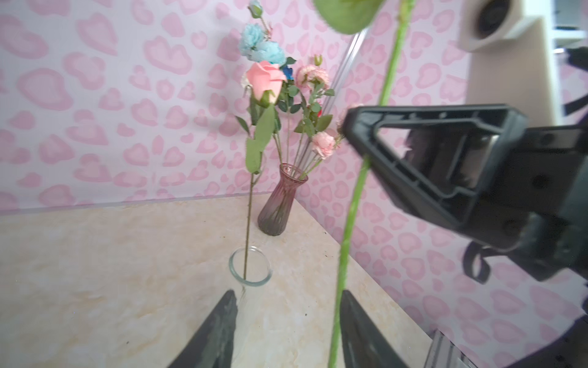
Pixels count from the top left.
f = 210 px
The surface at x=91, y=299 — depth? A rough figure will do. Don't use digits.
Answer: Fourteen inches.
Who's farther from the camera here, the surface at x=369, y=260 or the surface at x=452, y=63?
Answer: The surface at x=369, y=260.
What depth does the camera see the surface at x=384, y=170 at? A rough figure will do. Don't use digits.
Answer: Five inches.
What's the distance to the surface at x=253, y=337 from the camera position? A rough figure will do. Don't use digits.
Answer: Sixteen inches.
